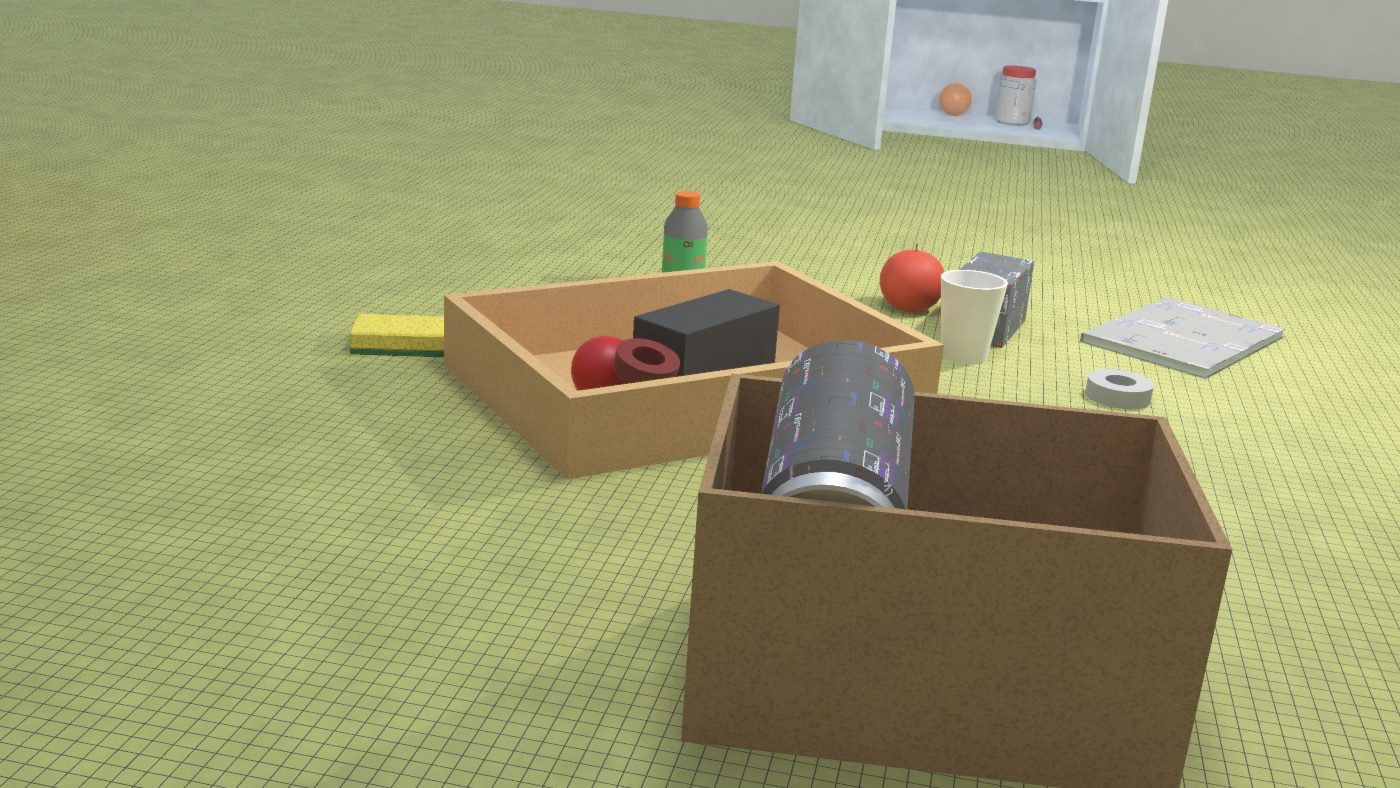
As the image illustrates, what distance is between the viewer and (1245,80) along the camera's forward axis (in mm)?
3852

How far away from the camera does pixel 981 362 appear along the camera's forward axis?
5.164 ft

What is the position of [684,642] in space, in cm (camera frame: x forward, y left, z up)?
(99.2, 1.1, -17.2)

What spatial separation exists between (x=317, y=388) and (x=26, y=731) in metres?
0.572

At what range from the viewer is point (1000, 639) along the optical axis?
833mm

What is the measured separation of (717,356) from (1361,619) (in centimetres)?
61.3

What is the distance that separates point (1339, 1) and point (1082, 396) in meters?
3.019

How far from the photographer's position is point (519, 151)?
2.440 meters

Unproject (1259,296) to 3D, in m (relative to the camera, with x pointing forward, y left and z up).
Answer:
(1.894, -0.741, 0.129)

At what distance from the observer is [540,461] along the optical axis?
1258 mm

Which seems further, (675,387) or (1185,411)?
(1185,411)

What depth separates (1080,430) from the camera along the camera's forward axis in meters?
0.985

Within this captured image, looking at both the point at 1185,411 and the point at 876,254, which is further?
the point at 876,254

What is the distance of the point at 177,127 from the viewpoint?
244.6cm

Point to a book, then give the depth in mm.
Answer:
(1183,337), 1670 mm

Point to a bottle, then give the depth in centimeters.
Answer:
[685,235], 170.0 centimeters

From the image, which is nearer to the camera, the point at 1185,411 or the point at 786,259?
the point at 1185,411

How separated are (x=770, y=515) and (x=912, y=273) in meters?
0.919

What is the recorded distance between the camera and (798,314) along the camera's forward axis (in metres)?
1.585
